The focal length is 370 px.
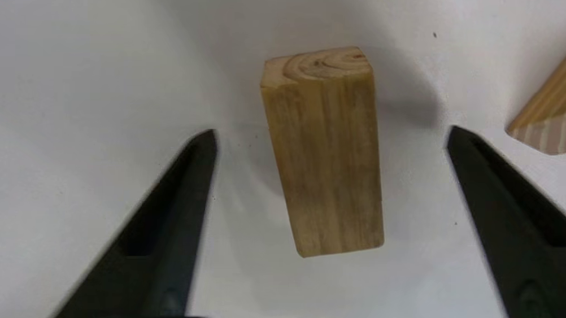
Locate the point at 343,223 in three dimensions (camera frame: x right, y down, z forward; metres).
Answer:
(0.020, 0.021, 0.118)

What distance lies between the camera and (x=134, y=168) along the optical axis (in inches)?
5.52

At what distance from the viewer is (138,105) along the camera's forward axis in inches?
5.03

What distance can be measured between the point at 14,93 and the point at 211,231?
3.30 inches

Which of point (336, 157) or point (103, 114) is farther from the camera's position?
point (103, 114)

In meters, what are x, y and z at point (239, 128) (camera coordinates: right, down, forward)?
(-0.015, -0.011, 0.133)

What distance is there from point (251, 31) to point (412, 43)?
53 mm

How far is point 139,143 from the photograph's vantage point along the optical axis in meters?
0.135

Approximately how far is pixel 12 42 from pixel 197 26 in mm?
57

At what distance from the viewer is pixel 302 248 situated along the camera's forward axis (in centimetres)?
12.2

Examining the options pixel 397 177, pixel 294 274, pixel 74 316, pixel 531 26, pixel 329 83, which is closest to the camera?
pixel 74 316

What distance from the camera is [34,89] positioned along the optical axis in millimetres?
125

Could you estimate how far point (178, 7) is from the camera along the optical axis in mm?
112

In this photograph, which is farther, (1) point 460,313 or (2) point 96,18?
(1) point 460,313

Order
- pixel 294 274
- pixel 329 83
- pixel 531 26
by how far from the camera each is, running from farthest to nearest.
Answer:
1. pixel 294 274
2. pixel 531 26
3. pixel 329 83

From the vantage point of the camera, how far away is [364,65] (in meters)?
0.098

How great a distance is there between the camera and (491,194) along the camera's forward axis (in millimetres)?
89

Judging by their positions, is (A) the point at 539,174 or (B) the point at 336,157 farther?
(A) the point at 539,174

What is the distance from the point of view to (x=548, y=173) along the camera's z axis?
0.145 metres

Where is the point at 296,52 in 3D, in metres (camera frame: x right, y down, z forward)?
(0.004, -0.035, 0.119)

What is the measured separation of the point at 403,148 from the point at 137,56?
9.9 centimetres

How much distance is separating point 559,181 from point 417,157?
2.61 inches
